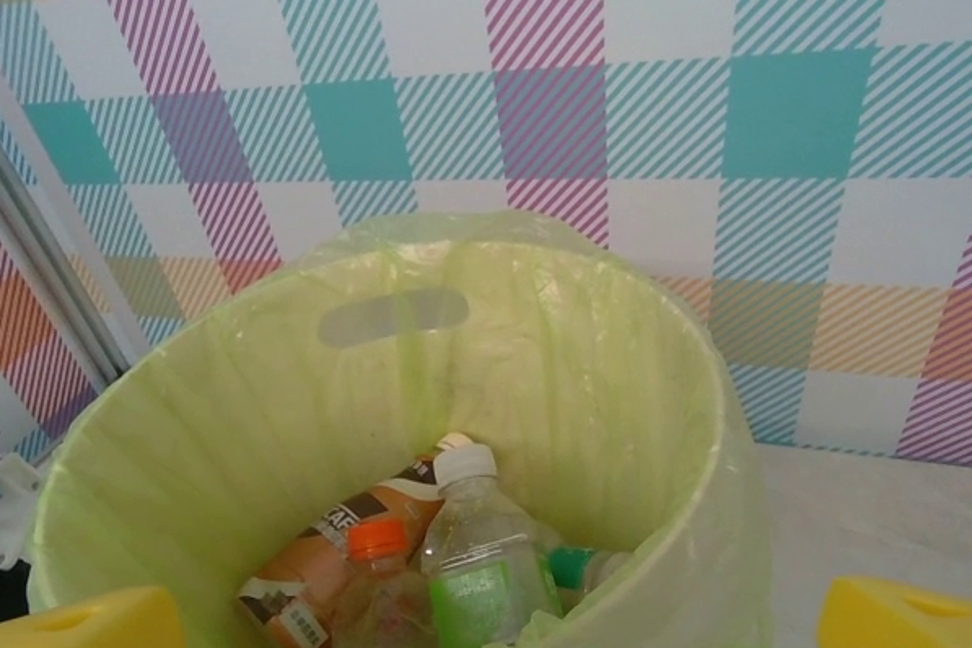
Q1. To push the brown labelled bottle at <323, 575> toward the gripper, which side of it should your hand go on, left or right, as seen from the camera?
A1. left

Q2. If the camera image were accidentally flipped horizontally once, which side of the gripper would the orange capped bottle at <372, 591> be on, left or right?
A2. right

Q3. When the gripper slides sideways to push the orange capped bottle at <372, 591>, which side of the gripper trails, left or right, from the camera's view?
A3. right

